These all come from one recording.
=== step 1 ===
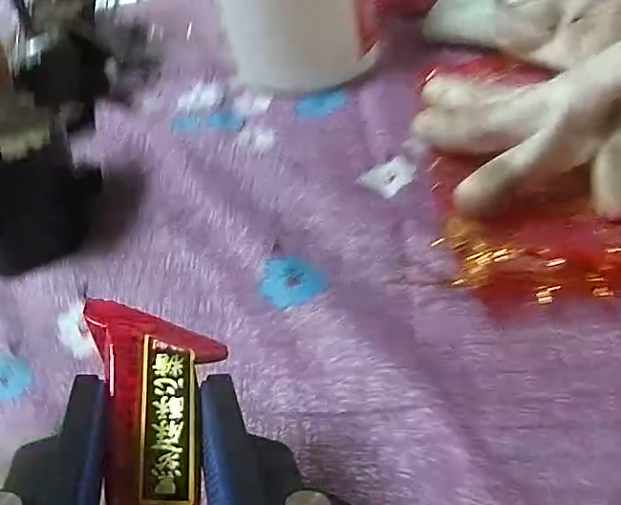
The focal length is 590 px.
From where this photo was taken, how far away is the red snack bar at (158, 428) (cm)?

11

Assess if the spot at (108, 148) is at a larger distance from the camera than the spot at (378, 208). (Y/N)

Y

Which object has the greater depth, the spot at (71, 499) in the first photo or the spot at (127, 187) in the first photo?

spot at (127, 187) in the first photo

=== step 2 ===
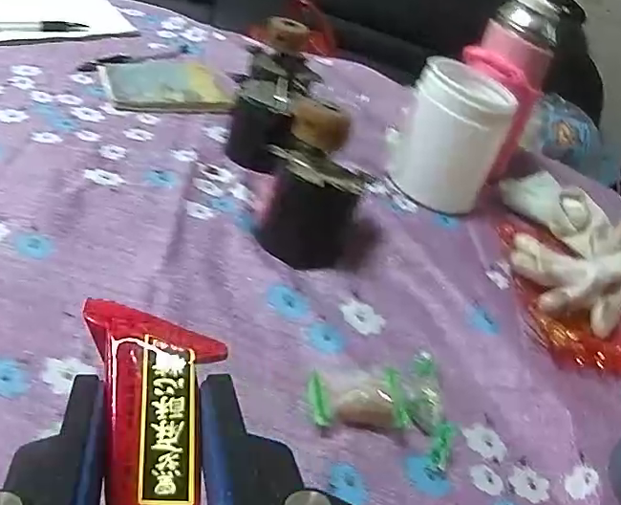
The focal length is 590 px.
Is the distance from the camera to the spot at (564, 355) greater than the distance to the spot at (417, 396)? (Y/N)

Y

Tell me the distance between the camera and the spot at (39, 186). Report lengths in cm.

34

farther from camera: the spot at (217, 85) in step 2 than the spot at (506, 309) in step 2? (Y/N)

Y

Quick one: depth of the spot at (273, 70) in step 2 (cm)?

47

